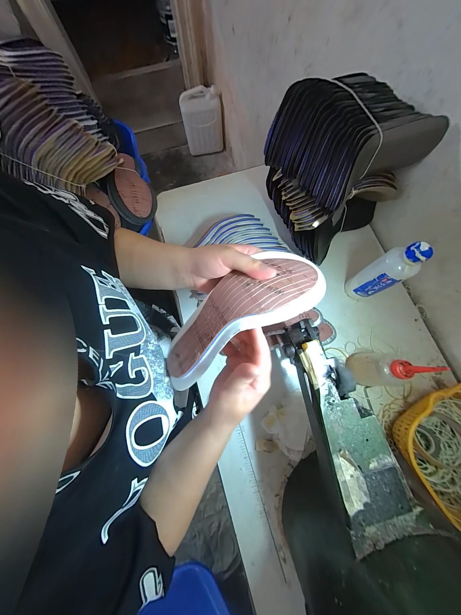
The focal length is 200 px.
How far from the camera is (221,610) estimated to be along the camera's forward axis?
0.846m

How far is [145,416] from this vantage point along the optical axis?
0.212 m

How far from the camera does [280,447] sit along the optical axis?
1.290ft

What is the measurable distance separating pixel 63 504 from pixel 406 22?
749mm

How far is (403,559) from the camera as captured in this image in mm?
191

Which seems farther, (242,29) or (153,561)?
(242,29)

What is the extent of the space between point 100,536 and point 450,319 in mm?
625

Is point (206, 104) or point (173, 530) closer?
point (173, 530)

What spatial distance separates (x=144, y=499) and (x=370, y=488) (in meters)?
0.272

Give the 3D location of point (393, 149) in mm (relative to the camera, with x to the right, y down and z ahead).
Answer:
(267, -259, 326)

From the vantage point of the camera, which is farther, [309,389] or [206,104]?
[206,104]

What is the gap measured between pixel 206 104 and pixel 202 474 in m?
1.850

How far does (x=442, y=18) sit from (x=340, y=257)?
0.362 m

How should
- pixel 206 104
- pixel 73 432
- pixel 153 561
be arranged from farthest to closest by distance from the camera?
pixel 206 104 > pixel 153 561 > pixel 73 432

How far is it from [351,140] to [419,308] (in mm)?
381

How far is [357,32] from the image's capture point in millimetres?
400

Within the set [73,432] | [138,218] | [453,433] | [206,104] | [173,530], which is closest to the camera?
[73,432]

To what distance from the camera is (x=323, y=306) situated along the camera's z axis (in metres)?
0.463

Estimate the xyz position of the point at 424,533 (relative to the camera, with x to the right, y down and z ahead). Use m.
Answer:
(0.204, 0.237, 0.209)

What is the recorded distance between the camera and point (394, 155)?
0.335 m

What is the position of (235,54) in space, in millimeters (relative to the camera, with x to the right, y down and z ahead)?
(23, -1259, 988)

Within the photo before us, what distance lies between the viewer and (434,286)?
0.404 m

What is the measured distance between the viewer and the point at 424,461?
1.108 ft
